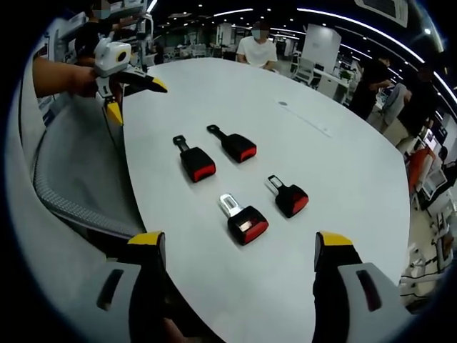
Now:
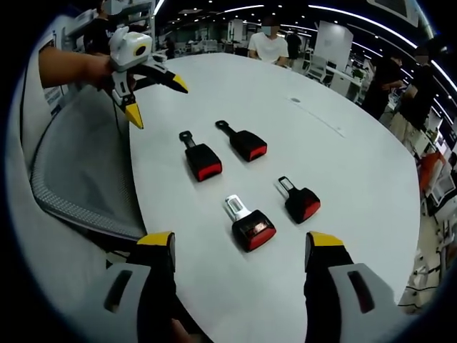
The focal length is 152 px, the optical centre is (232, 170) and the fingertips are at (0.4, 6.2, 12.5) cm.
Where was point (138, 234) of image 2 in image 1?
[136, 233]
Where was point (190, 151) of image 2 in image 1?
[184, 154]
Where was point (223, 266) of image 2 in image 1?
[220, 260]
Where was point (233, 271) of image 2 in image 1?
[229, 265]
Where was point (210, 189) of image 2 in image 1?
[205, 189]
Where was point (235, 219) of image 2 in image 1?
[229, 215]
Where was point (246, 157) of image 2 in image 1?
[237, 158]
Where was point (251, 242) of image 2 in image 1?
[246, 236]
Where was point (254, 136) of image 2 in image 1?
[244, 139]
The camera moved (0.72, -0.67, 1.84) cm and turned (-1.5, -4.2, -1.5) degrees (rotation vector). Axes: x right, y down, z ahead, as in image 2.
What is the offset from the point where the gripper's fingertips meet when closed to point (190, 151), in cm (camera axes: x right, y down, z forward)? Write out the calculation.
In image 1: (184, 154)
Lens distortion: small
Corrected for the turn = (184, 154) rotated by (1.5, 4.2, 1.5) degrees = (196, 149)
Disparity in x = 196 - 190 = 6 px, too small to triangulate
Depth ≈ 27.6 cm
Right of the camera ≈ -7.9 cm
Down from the camera ≈ -3.7 cm
Offset = (right, down, depth) - fingertips = (-7.9, -3.7, 27.6) - (0.4, 6.2, 12.5) = (-8.3, -9.9, 15.1) cm
Between the fingers? no
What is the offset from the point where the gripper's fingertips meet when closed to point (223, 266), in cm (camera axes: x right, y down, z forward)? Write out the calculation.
In image 1: (220, 260)
Lens distortion: too large to triangulate
Depth ≈ 17.4 cm
Right of the camera ≈ -1.1 cm
Down from the camera ≈ 12.8 cm
Offset = (right, down, depth) - fingertips = (-1.1, 12.8, 17.4) - (0.4, 6.2, 12.5) = (-1.5, 6.6, 4.9) cm
Between the fingers? no
